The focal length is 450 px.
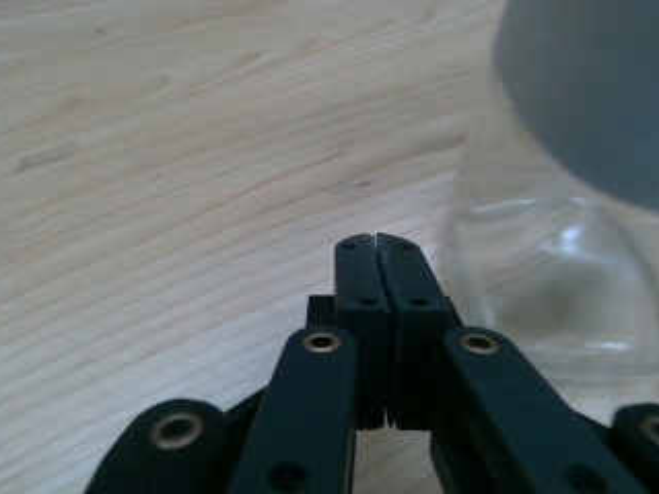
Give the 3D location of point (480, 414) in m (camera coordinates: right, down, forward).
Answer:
(0.020, 0.022, 0.059)

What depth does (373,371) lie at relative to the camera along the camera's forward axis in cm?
8.3

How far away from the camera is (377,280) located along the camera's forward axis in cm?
9.2

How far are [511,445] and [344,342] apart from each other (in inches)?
1.16

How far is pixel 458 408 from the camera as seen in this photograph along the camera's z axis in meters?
0.067

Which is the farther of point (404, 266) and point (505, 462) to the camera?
point (404, 266)

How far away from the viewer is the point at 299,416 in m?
0.057

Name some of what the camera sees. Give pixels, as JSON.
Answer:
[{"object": "jar", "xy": [573, 299]}]

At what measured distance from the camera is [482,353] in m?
0.071

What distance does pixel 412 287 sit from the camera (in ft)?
0.289

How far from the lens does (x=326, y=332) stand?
0.076 meters

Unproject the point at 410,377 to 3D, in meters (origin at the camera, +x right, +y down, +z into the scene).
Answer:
(0.015, 0.024, 0.083)

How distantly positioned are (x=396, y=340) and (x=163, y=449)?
0.044 m

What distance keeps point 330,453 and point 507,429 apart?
0.072 ft

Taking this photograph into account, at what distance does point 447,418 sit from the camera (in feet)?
0.241

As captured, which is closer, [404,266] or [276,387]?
[276,387]

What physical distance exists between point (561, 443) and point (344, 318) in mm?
40
